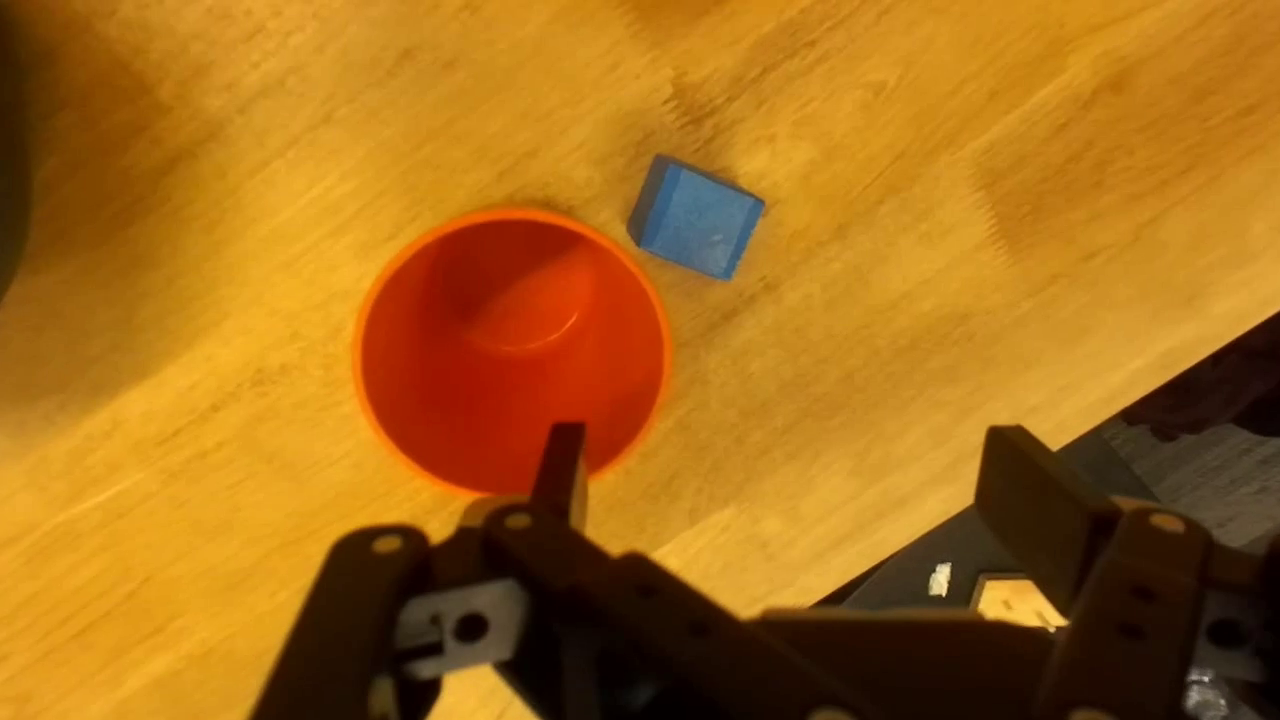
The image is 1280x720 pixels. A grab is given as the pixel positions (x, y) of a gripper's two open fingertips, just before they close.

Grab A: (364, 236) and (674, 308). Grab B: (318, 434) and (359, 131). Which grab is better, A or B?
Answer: A

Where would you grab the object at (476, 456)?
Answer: [[559, 169], [566, 466]]

